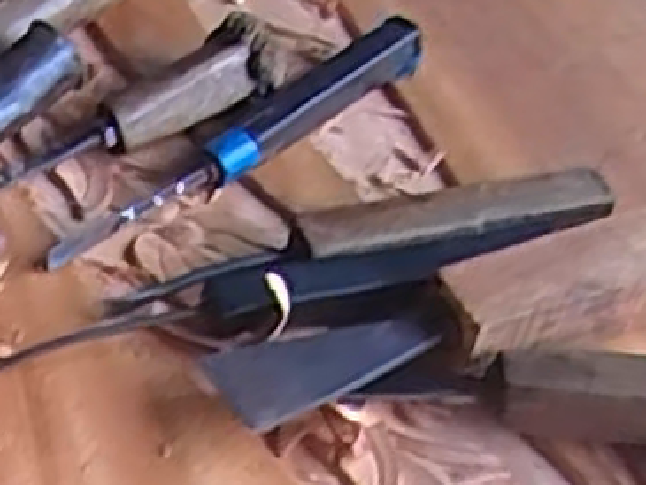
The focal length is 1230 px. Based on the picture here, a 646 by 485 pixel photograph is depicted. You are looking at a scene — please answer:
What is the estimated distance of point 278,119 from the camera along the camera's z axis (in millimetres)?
534

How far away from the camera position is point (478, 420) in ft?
1.466

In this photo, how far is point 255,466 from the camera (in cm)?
42.0

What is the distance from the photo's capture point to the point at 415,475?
431 mm

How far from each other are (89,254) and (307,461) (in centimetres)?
12.1

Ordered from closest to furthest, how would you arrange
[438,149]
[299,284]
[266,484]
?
1. [266,484]
2. [299,284]
3. [438,149]

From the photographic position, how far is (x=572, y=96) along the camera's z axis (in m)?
0.620

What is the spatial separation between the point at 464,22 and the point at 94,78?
194mm

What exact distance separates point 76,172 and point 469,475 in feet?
0.669

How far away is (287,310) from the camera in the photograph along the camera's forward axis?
1.444 ft

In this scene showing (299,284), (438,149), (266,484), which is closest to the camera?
(266,484)

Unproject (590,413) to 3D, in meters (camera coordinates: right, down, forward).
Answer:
(0.090, 0.058, 0.432)

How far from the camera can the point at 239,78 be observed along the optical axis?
540 mm

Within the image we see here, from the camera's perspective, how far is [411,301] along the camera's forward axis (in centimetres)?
46.6

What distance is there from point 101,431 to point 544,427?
153 mm

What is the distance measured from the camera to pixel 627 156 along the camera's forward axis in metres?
0.588

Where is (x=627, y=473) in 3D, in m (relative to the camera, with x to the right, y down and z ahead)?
(0.105, 0.080, 0.441)

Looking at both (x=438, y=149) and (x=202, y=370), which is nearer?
(x=202, y=370)

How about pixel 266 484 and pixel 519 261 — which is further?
pixel 519 261

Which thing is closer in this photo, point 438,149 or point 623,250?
point 623,250

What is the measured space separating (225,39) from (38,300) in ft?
0.504

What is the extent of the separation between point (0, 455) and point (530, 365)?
18.4cm

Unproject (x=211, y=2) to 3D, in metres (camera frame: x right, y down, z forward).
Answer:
(-0.059, -0.126, 0.642)
